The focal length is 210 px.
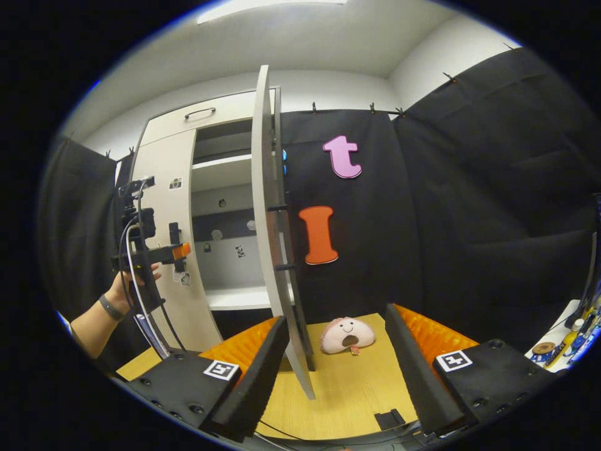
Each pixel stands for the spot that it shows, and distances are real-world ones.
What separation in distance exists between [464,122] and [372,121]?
63.0 cm

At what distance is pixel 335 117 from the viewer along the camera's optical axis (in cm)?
109.3

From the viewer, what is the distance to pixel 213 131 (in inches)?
23.18

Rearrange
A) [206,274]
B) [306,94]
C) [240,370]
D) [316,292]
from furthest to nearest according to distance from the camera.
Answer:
[306,94] → [316,292] → [206,274] → [240,370]

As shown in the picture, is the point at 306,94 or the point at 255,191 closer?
the point at 255,191

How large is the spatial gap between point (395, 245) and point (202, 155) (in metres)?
1.079

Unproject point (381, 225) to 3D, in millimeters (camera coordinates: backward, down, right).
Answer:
(-1002, -3, 429)

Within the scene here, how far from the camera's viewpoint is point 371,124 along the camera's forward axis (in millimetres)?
1073

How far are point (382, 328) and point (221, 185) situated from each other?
1050mm

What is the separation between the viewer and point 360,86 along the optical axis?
1361 mm

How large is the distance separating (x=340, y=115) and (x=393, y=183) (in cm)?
61.3

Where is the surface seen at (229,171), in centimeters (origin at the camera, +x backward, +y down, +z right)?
(-62.0, -20.2, -24.1)

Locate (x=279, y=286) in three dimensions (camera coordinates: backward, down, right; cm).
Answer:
(-29.0, 10.4, -3.4)

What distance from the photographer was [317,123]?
1.091m

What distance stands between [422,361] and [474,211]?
0.882 m

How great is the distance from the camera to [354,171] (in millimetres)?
1045

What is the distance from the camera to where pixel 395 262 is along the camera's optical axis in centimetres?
96.2

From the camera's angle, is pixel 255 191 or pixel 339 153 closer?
pixel 255 191

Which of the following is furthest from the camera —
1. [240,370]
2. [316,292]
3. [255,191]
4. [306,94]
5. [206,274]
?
[306,94]

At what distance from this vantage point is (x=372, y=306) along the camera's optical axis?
98.9cm

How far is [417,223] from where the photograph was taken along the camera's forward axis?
97.1 centimetres

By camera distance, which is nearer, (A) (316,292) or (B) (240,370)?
(B) (240,370)

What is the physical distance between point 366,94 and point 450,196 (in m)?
1.318
